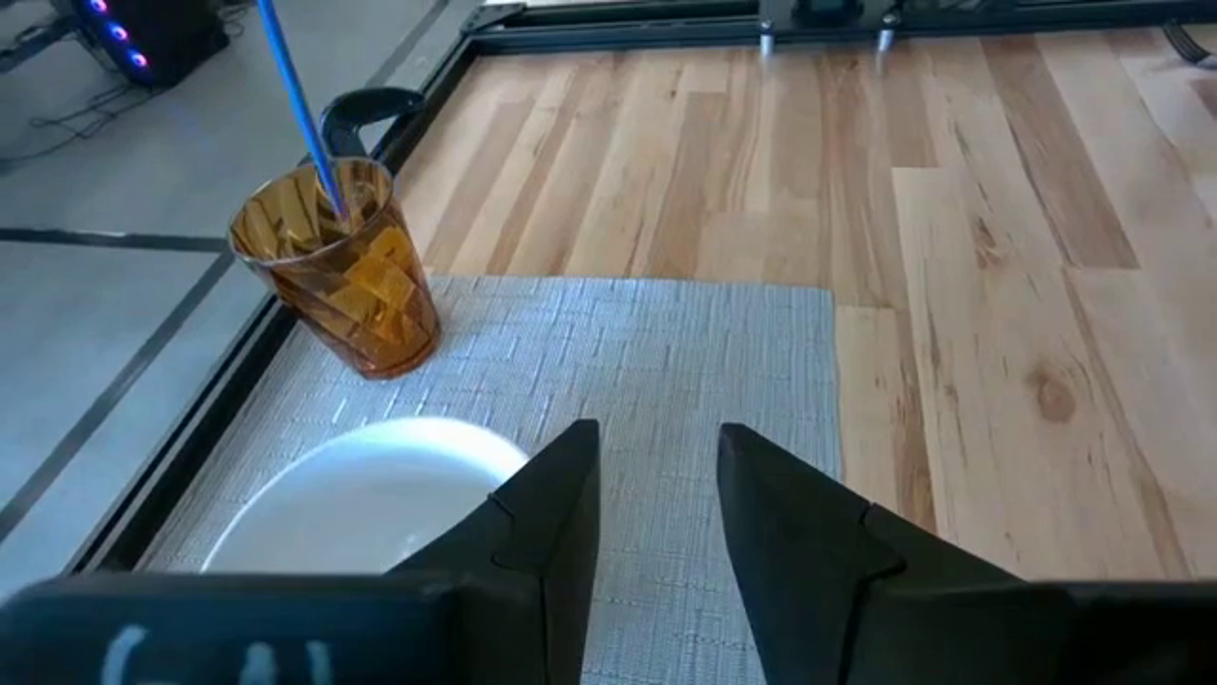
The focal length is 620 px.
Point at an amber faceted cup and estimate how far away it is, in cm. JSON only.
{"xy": [339, 269], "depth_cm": 32.0}
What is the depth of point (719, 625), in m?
0.277
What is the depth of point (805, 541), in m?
0.071
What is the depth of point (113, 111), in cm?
296.6
